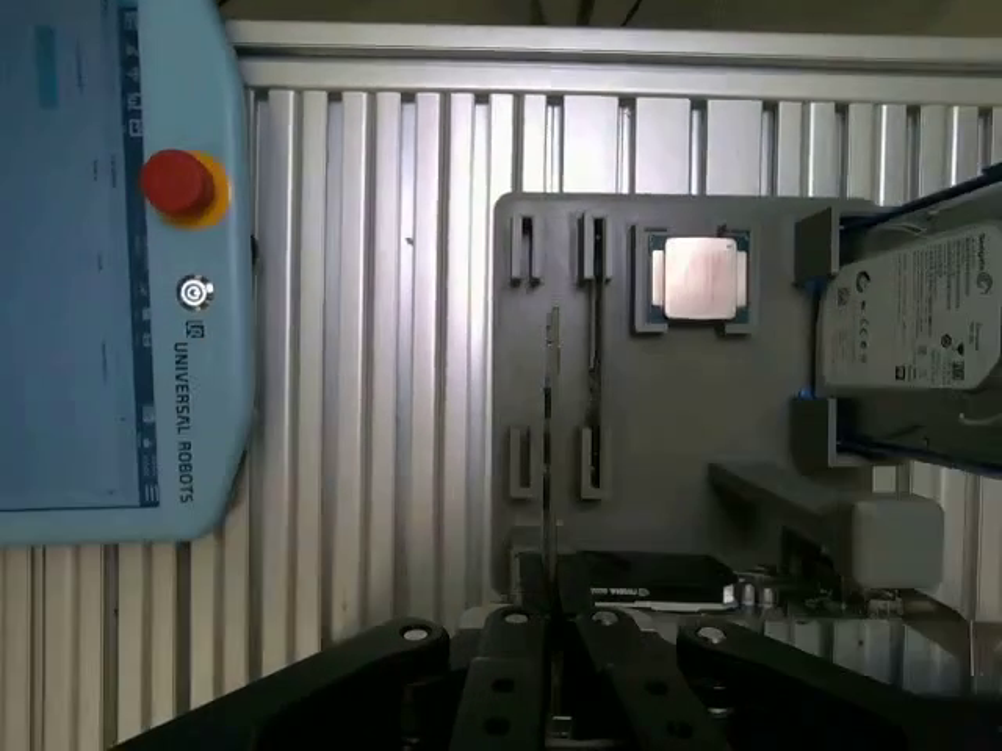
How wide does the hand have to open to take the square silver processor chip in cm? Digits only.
5
